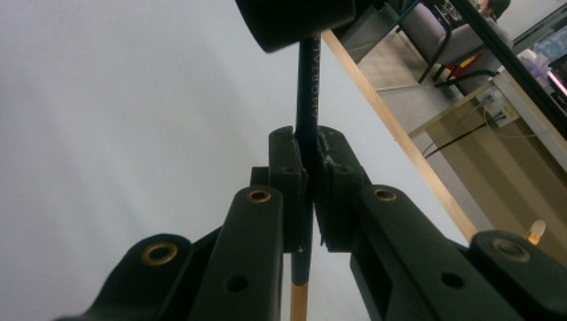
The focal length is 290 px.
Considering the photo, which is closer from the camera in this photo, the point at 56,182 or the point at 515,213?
the point at 56,182

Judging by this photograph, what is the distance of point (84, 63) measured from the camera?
0.192 metres

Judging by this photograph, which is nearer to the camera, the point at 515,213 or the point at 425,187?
the point at 425,187

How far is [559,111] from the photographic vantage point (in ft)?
2.843

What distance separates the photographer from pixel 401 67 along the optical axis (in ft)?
9.730

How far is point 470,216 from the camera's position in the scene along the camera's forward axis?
83.12 inches

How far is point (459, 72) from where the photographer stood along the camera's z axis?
350.8 cm

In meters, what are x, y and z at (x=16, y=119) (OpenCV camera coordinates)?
(-0.142, -0.022, 0.154)

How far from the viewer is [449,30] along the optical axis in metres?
2.850

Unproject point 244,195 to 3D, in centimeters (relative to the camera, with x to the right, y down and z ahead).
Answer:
(-1.0, 0.9, 7.5)

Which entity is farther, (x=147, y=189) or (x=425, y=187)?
(x=425, y=187)

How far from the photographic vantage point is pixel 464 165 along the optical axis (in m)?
1.400

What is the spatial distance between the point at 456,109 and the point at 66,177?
1555mm

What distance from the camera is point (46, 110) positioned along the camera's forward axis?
0.538ft

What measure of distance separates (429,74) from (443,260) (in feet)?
12.718

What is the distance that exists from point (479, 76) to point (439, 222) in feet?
12.478

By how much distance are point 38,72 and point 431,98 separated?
10.972 feet
